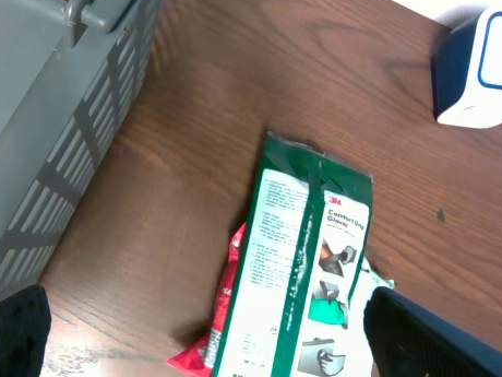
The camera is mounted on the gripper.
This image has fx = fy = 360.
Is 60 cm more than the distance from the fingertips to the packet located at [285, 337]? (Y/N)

Y

